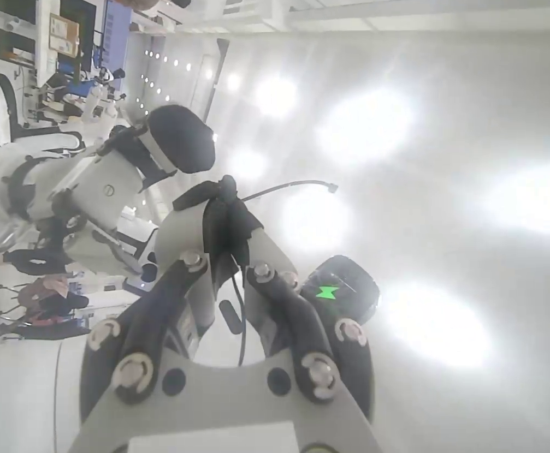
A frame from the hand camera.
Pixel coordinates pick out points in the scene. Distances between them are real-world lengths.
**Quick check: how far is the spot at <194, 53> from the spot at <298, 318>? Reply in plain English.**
I'd say 6.98 m.

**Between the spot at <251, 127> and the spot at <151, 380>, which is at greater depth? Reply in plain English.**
The spot at <251, 127>, by depth.

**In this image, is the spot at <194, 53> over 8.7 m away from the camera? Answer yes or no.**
no

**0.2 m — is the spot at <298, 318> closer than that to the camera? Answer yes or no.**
yes

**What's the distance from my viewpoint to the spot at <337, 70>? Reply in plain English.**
Depth: 2.75 m.

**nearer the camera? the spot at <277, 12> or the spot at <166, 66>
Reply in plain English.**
The spot at <277, 12>, by the look of it.

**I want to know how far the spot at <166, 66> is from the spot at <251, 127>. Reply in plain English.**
Looks like 4.23 m.

